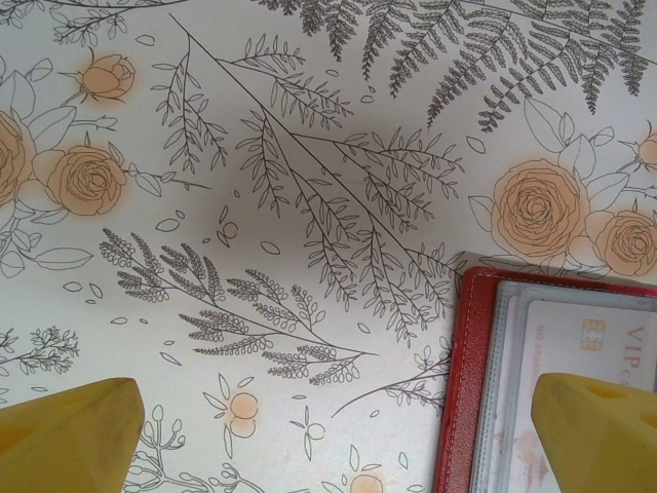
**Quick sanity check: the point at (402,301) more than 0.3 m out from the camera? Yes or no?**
no

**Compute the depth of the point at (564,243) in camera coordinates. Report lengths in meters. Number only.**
0.160

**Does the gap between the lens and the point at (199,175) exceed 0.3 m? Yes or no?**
no

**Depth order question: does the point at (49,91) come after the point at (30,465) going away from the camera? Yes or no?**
yes

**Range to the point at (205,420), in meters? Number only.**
0.152

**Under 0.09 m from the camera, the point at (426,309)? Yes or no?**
no

